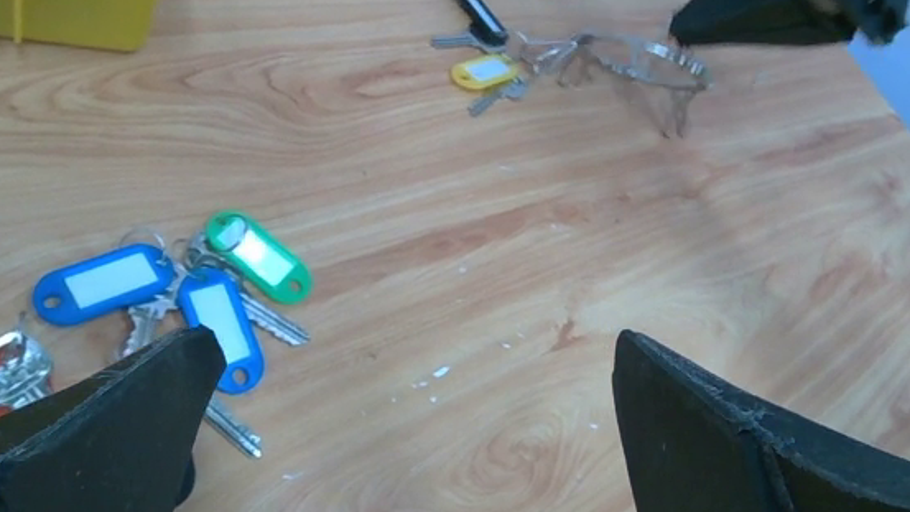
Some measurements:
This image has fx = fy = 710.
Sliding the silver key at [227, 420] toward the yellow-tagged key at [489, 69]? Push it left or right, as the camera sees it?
right

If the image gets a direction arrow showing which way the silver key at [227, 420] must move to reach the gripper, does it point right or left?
right

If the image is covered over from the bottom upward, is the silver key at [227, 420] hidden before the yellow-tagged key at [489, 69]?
yes

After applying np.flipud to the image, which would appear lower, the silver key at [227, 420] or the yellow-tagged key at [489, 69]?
the yellow-tagged key

